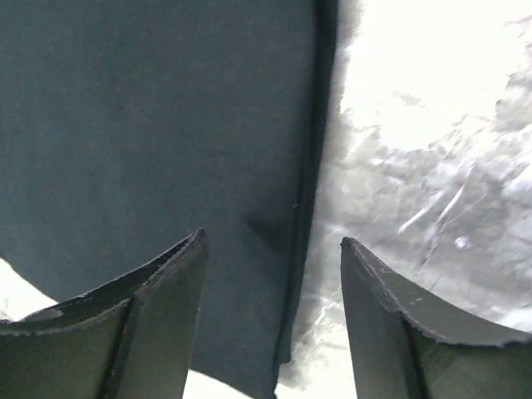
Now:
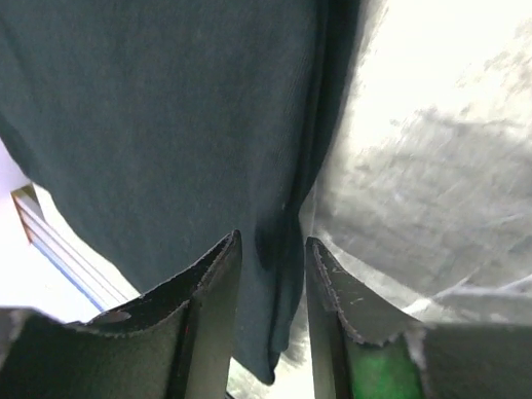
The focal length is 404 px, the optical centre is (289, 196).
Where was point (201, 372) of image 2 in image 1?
on the gripper
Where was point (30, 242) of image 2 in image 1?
out of view
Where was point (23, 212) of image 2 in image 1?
out of view
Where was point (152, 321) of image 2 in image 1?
on the gripper
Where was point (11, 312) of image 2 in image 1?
on the gripper
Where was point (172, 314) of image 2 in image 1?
on the gripper
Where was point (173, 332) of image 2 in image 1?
on the gripper
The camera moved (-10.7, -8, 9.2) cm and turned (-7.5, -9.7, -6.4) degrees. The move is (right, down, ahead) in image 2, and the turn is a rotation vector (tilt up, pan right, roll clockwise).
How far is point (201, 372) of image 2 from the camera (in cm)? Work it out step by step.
Match in image 1: it moves with the camera, so can't triangulate
Depth by eye ≈ 8.1 cm
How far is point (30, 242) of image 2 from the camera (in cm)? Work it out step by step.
Match in image 1: out of view, so can't triangulate
Depth by eye ≈ 47.0 cm
